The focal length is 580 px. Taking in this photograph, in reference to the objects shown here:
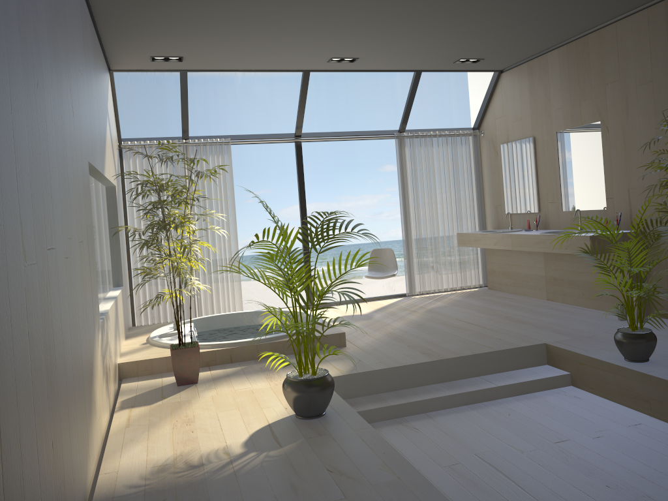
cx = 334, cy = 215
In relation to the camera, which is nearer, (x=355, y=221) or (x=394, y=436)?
(x=394, y=436)

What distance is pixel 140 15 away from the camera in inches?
173

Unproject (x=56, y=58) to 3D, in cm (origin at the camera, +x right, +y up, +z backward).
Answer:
(-122, 69, -253)

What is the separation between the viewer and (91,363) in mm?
2926

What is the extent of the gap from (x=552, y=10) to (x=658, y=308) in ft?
9.14

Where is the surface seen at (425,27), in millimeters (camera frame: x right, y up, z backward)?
(826, 1702, -5206)

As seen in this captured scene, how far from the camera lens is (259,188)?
17246 mm

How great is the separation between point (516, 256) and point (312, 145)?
11.3 m

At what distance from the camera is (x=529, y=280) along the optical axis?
6.70 meters

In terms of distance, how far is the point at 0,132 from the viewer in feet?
4.99

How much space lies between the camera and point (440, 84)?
17637 mm

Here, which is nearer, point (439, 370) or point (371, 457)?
point (371, 457)

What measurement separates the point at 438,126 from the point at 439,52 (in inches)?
464

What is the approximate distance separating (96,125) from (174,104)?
1303cm

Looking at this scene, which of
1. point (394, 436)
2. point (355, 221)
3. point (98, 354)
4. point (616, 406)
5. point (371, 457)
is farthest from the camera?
point (355, 221)

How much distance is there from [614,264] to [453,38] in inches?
110

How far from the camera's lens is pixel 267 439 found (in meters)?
2.98

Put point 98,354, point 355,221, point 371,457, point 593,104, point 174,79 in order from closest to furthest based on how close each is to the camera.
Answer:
1. point 371,457
2. point 98,354
3. point 593,104
4. point 174,79
5. point 355,221

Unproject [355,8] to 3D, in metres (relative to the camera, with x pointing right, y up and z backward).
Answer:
(0.17, 1.65, -4.59)

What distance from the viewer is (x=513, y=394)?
13.6 feet

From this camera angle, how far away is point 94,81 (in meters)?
4.23

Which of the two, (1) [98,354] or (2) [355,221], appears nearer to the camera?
(1) [98,354]

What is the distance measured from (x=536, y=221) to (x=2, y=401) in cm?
603
